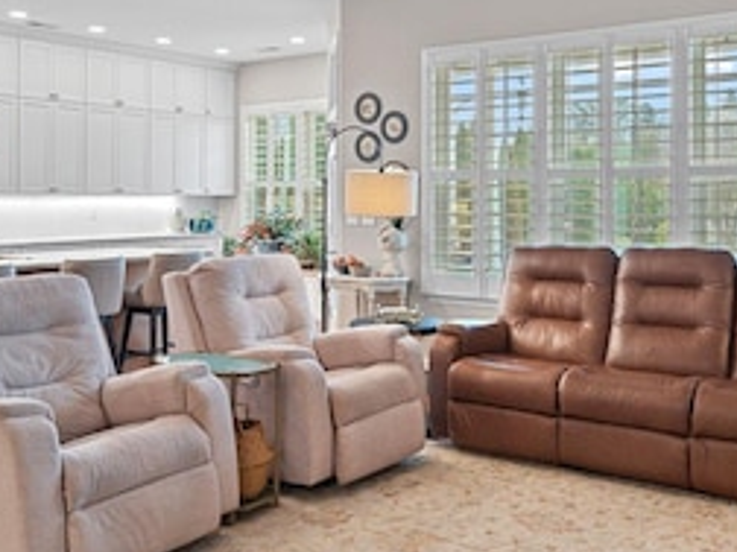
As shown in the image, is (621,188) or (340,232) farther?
(340,232)

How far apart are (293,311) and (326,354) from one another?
1.36 ft

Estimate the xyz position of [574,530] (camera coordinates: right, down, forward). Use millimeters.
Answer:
(779, 942, 3676)

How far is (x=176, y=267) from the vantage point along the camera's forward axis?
21.7 feet

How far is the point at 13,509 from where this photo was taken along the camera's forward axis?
299 cm

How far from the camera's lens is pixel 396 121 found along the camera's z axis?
22.4 ft

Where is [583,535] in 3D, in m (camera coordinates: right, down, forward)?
(0.80, 0.95, 3.61)

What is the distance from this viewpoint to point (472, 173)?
21.2ft

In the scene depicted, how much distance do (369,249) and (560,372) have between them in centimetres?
282

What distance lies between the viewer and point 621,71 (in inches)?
227

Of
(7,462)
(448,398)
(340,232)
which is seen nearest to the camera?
(7,462)

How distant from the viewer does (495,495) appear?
4.11m

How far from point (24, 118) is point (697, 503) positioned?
23.2ft

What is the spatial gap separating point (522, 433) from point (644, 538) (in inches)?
39.8

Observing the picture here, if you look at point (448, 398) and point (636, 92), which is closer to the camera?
point (448, 398)

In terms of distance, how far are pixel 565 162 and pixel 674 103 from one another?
79 centimetres

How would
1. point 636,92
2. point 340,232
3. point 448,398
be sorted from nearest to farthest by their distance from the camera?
point 448,398, point 636,92, point 340,232

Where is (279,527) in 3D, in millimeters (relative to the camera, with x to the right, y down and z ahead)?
(-333, 942, 3766)

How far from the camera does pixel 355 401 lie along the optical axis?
4.20 m

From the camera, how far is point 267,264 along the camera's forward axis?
479cm

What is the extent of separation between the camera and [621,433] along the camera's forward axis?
13.7ft

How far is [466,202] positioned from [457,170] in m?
0.24

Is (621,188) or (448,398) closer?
(448,398)
